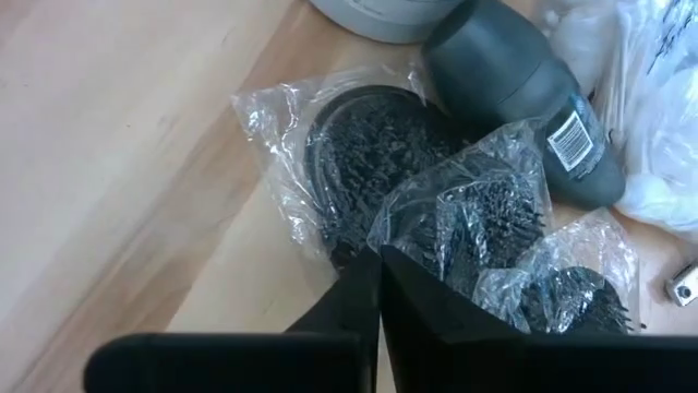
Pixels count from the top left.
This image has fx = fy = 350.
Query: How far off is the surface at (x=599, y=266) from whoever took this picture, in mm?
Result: 136 mm
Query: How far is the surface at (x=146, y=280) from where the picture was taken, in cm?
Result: 12.0 cm
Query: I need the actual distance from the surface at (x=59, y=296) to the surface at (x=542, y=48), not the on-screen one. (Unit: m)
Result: 0.194 m
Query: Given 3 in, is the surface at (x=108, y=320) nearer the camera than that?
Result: No
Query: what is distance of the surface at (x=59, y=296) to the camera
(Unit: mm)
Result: 113 mm
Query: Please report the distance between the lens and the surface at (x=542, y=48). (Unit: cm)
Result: 13.8 cm
